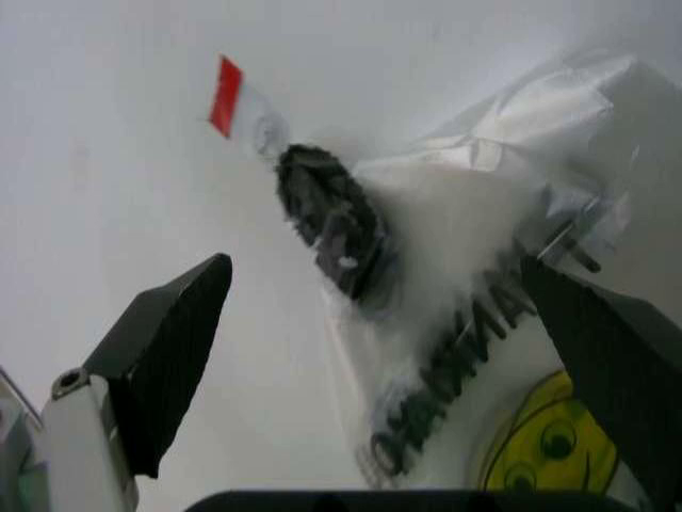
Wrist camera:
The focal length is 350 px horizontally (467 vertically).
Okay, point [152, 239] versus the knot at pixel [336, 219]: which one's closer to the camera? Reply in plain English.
Pretty sure it's the knot at pixel [336, 219].

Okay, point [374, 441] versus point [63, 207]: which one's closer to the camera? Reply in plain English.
Pretty sure it's point [374, 441].

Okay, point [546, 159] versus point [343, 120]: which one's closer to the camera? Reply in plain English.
Pretty sure it's point [546, 159].

